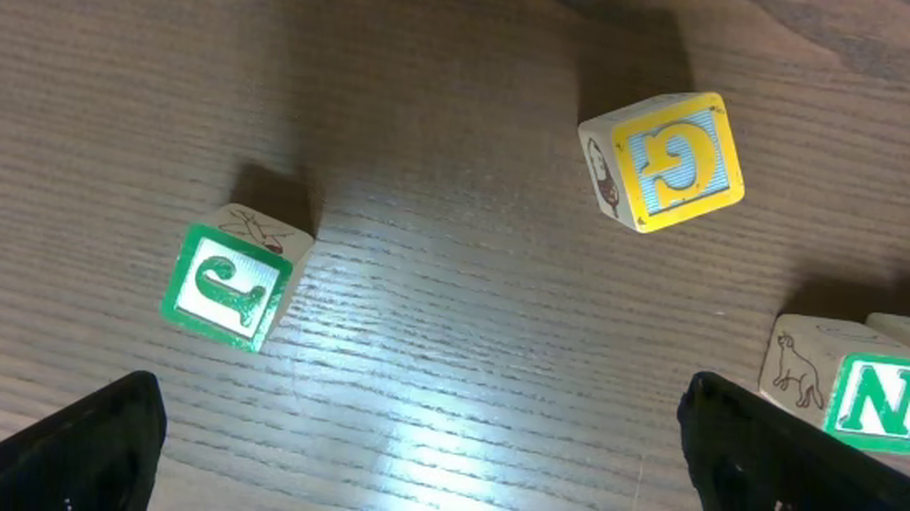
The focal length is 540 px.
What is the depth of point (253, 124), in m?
0.168
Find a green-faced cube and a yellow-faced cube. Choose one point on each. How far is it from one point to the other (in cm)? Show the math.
Green-faced cube: at (242, 260), depth ~ 14.4 cm
Yellow-faced cube: at (657, 144), depth ~ 13.8 cm
Gap across the image ~ 11.3 cm
Depth gap = 14.4 - 13.8 = 0.6 cm
Straight-line distance = sqrt(gap across the image**2 + depth gap**2) = sqrt(11.3**2 + 0.6**2) = 11.3 cm
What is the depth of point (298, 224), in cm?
17.3
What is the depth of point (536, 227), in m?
0.173
